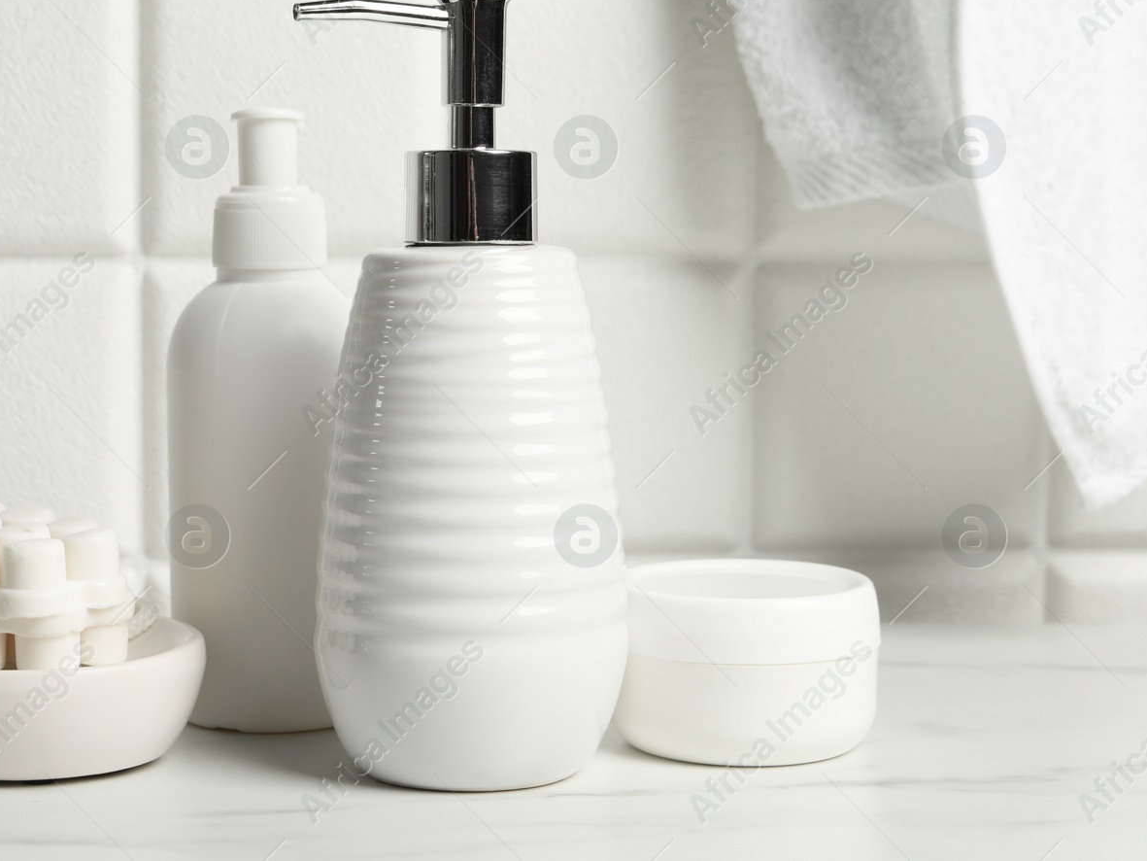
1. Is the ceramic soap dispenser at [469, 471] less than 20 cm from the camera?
no
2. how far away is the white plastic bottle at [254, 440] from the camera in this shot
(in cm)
53.1 cm, roughly.
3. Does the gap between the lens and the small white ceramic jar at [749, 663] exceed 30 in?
no
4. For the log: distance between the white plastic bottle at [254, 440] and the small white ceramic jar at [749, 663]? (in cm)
approx 13.5 cm
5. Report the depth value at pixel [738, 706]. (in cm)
The camera is 50.8 cm from pixel [738, 706].
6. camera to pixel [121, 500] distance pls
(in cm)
About 67.0 cm from the camera.
